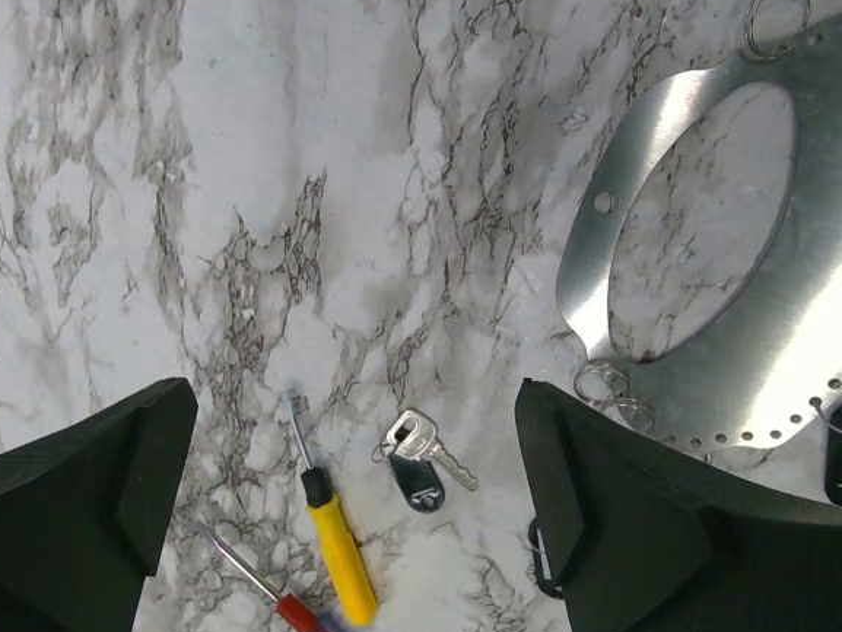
the black-tagged key at (x=419, y=467) forward offset from the jaw tips along the gripper's pointing direction: 0.052 m
the screwdriver at (x=339, y=548) z-depth: 0.324 m
the screwdriver at (x=339, y=548) left or right of hand: Left
hand lateral shift for the black-tagged key at (x=419, y=467): 0.028 m to the right
